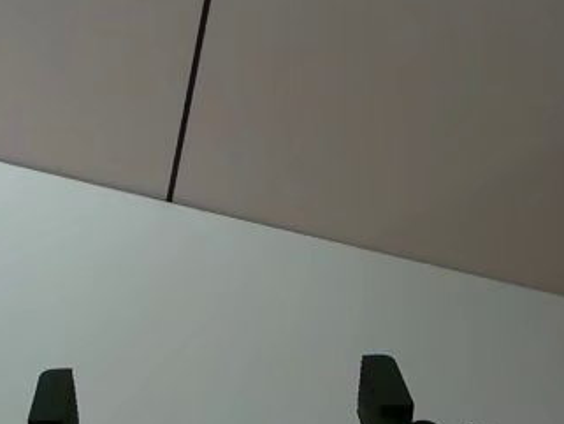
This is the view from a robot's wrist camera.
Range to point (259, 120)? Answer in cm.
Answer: 47.5 centimeters
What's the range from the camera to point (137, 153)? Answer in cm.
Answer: 49.6 centimeters
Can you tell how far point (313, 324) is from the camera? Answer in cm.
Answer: 45.5 centimeters
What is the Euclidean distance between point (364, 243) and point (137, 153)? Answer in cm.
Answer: 18.1 centimeters
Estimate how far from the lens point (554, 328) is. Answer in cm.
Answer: 51.4 centimeters
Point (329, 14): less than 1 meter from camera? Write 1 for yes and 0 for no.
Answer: 1
